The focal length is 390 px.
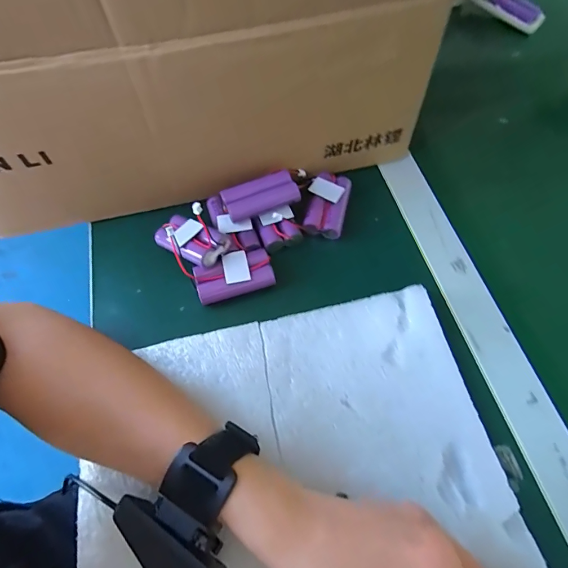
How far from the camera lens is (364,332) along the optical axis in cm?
31.2

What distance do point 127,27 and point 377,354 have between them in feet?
0.898

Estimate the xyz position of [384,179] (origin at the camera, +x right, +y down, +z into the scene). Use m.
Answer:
(0.106, -0.111, 0.414)

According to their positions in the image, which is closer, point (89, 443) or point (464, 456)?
point (89, 443)

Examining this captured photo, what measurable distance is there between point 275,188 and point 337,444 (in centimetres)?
21.9

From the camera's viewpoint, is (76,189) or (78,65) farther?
(76,189)

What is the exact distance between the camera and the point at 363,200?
401mm

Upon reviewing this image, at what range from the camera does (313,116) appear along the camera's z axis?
1.081 feet

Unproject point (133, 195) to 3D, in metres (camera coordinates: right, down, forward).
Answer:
(-0.137, -0.081, 0.356)

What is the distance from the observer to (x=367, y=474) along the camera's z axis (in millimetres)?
267

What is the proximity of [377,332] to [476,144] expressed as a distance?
4.550ft

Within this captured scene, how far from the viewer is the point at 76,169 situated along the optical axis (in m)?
0.315

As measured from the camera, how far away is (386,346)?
0.306 meters

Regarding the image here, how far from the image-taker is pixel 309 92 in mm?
305

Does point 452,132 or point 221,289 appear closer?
point 221,289

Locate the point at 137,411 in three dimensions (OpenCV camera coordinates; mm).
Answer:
(-91, 79, 243)

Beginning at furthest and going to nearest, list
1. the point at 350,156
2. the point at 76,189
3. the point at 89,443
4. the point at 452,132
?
the point at 452,132
the point at 350,156
the point at 76,189
the point at 89,443

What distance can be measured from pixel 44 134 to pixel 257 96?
15.7 cm

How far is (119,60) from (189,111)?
0.194ft

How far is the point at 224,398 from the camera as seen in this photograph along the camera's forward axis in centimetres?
28.8

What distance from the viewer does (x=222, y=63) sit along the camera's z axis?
0.260 metres

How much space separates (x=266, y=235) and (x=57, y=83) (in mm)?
187

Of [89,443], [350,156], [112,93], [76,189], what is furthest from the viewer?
[350,156]
